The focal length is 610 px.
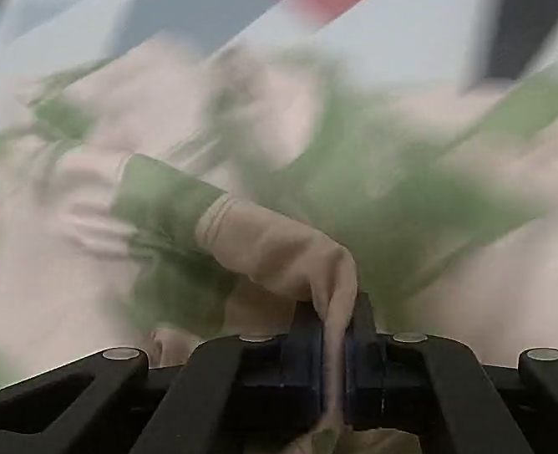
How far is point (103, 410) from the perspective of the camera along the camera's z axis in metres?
0.077

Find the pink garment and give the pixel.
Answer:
(278, 246)

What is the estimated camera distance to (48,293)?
0.818ft

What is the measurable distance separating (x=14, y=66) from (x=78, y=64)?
0.178 feet

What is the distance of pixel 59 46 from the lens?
14.18 inches

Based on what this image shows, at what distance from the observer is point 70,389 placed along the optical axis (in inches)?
3.32

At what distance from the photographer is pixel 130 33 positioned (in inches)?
13.78

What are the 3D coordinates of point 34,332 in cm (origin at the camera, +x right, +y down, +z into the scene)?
(-9.9, 4.4, 24.0)

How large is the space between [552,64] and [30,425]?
0.266 meters

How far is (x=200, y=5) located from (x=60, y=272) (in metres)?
0.184

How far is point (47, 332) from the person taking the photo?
23.8 centimetres

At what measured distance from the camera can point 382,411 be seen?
9.4 cm

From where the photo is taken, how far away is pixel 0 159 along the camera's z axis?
305mm

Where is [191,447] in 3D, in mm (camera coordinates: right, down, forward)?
(-10, 25, 68)
